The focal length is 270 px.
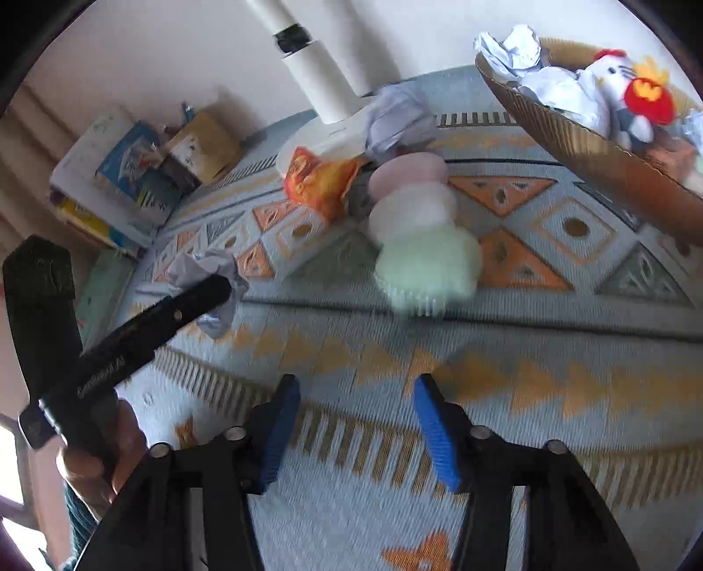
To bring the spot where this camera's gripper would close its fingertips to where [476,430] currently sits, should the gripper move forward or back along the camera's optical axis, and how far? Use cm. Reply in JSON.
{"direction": "back", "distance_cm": 5.2}

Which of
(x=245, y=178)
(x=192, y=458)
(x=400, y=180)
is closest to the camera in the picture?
(x=192, y=458)

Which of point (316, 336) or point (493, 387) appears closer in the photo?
point (493, 387)

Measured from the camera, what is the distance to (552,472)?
0.05 meters

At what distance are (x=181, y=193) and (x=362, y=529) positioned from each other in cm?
62.5

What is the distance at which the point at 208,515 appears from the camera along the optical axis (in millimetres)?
43

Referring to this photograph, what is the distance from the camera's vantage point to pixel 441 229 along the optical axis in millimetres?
124

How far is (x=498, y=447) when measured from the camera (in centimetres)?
6.8

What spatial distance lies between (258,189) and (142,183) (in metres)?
0.33

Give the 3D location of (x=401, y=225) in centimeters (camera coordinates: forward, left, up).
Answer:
(13.8, -2.5, 4.4)

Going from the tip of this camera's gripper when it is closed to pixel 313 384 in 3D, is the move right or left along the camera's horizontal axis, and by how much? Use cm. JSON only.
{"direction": "left", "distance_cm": 2.4}

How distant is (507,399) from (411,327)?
61 millimetres

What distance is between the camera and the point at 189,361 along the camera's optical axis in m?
0.20

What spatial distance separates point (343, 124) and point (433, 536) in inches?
13.31

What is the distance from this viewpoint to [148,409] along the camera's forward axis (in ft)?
0.69

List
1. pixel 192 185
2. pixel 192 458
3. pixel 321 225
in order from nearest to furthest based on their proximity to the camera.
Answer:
pixel 192 458, pixel 321 225, pixel 192 185

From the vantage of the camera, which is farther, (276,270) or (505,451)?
(276,270)

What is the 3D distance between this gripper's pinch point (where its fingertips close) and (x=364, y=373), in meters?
0.01

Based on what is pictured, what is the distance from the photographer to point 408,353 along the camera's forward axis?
0.437 feet

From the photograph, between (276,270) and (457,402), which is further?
(276,270)

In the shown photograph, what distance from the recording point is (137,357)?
91mm

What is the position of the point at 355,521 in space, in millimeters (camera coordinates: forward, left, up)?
(105, -1, -106)

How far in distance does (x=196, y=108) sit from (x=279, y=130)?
17.5 centimetres

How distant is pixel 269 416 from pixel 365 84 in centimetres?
37.2

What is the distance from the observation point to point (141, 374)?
24.3 centimetres

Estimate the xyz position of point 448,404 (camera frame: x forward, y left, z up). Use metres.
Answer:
(0.094, -0.036, -0.036)

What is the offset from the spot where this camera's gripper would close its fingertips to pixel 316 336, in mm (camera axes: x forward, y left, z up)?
(32, 24, 20)
